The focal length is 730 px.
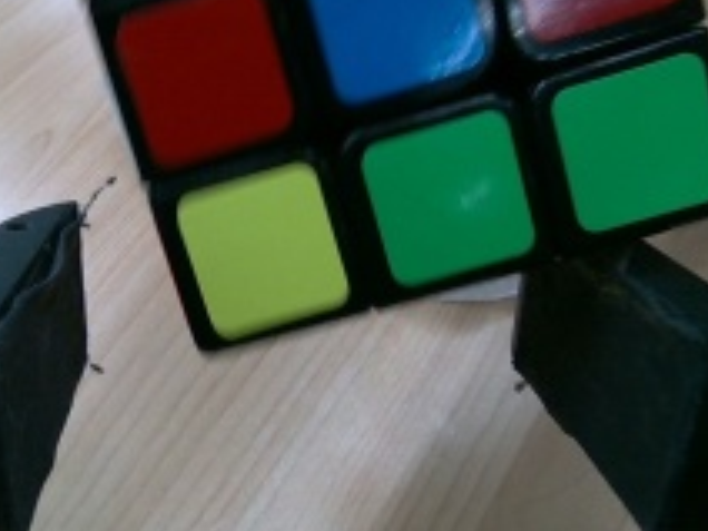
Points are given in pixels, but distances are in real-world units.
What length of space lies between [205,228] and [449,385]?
0.103 m

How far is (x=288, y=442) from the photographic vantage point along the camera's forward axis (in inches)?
6.75

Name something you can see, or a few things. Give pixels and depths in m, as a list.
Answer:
- cube (392, 78): 0.082 m

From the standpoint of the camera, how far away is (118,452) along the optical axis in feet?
0.577

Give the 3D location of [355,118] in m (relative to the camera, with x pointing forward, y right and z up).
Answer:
(0.084, 0.000, 0.017)

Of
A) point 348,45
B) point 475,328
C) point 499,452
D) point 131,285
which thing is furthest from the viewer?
point 131,285

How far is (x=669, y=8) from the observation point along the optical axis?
0.082 metres

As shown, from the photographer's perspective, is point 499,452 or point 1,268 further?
point 499,452

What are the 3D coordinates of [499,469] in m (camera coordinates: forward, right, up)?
(0.161, 0.030, -0.043)

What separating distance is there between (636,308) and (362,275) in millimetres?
30

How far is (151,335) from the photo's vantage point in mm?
199

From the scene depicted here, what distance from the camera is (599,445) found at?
3.62 inches

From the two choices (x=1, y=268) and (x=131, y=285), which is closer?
(x=1, y=268)

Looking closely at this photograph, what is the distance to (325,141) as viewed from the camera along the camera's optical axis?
0.085 metres

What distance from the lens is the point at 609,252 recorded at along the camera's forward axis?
0.091 m

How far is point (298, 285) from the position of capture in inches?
3.57

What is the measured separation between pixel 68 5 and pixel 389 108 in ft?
1.090
